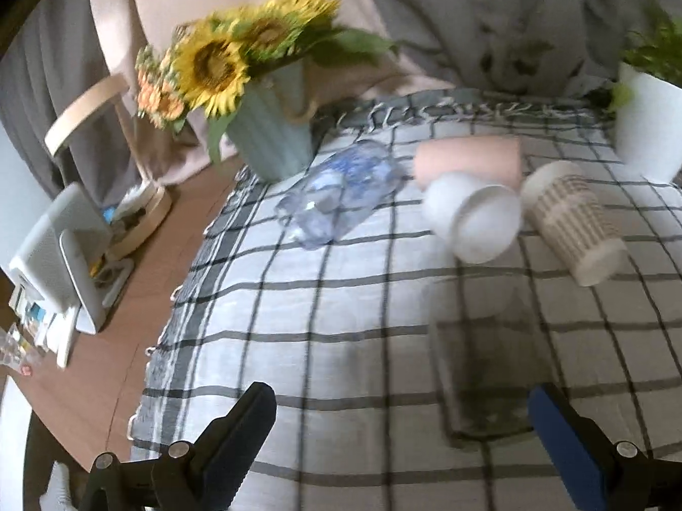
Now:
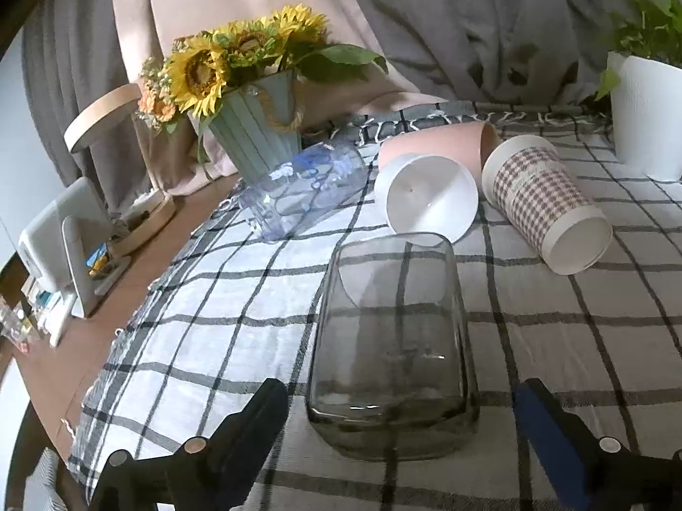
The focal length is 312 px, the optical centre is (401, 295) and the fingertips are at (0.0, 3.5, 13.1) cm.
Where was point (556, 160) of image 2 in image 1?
[587, 189]
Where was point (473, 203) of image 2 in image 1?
[516, 223]
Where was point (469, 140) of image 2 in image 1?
[508, 158]
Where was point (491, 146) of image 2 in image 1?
[522, 159]
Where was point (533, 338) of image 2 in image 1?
[569, 343]
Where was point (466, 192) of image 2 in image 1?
[514, 215]
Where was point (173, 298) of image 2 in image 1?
[211, 311]
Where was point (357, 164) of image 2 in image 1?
[392, 166]
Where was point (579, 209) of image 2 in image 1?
[607, 241]
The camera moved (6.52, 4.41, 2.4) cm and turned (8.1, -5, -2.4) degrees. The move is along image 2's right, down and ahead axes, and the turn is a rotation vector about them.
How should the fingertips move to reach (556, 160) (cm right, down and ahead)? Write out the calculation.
Same point in image 1: (587, 189)
Lens distortion: noticeable, but triangulation still works here
Without the rotation = (587, 189) rotated by (-8.1, 5, 2.4) degrees = (622, 240)
Parallax in y = 240 − 160 = 80 px
Pixels from centre = 240 − 295 = -55 px
Depth = (focal length × move down − pixels from centre × move ahead) ÷ parallax = (312 × 4.41 − (-55) × 2.4) ÷ 80 = (1375.92 − (-132)) ÷ 80 = 1507.92 ÷ 80 = 18.8 cm
Right of the camera ≈ 11.0 cm
Down from the camera ≈ -9.6 cm
From the fingertips = (right, down, depth) − fingertips = (11.0, -9.6, 18.8) − (0.0, 3.5, 13.1) = (11.0, -13.1, 5.7) cm
Between the fingers? no
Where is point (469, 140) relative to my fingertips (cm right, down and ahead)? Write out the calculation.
Same point in image 1: (508, 158)
Lens distortion: too large to triangulate
Depth ≈ 22.6 cm
Right of the camera ≈ 5.5 cm
Down from the camera ≈ -12.6 cm
From the fingertips = (right, down, depth) − fingertips = (5.5, -12.6, 22.6) − (0.0, 3.5, 13.1) = (5.5, -16.1, 9.5) cm
Between the fingers? no
